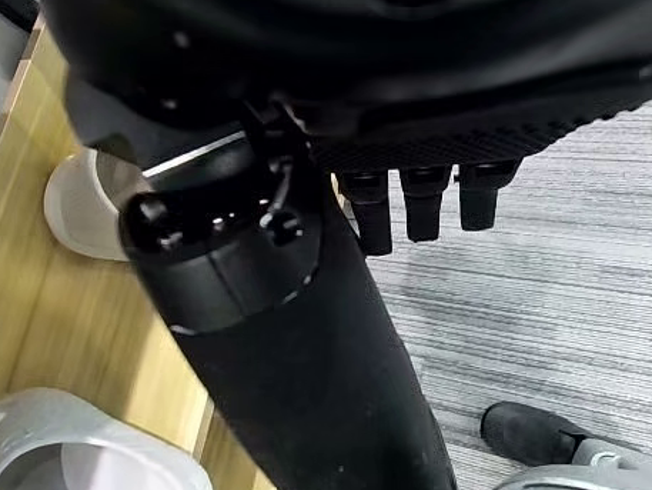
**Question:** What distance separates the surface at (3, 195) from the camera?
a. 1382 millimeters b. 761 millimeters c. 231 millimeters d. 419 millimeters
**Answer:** d

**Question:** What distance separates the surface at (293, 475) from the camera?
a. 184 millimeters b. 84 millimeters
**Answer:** b

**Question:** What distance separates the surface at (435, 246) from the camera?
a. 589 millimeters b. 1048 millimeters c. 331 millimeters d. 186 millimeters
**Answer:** a

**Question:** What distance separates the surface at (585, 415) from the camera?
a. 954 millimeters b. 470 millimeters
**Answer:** b

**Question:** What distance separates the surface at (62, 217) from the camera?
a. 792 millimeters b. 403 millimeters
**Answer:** b

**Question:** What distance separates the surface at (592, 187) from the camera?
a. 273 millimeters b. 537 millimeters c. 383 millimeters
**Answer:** b

